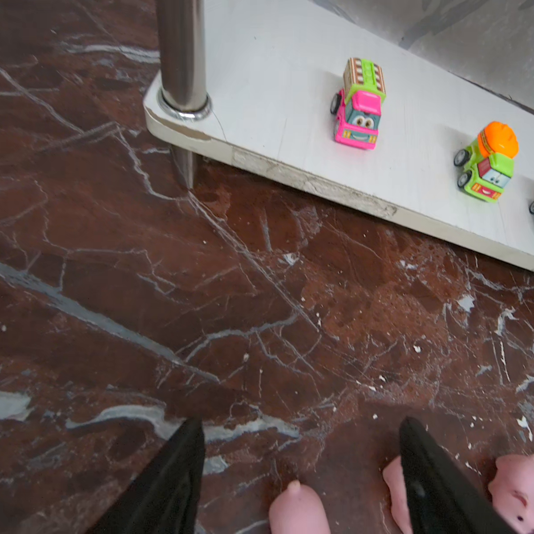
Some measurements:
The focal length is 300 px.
<question>Working up from the photo's lower edge, would the pink-cab truck be met later than the pink pig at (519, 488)?</question>
<answer>Yes</answer>
<question>In this frame rotated by 180 degrees, is the pink-cab truck to the left or right of the pink pig?</question>
<answer>Right</answer>
<question>Measuring the pink pig's sideways offset from the gripper along the camera's left-to-right axis, is it positive or negative?</question>
<answer>Positive</answer>
<question>A graduated filter darkens the photo progressively toward its bottom edge. Which of the pink pig or the pink-cab truck gets darkened more?</question>
<answer>The pink pig</answer>
<question>If I poke the pink-cab truck on its left side, will it slide toward the centre of the photo?</question>
<answer>No</answer>
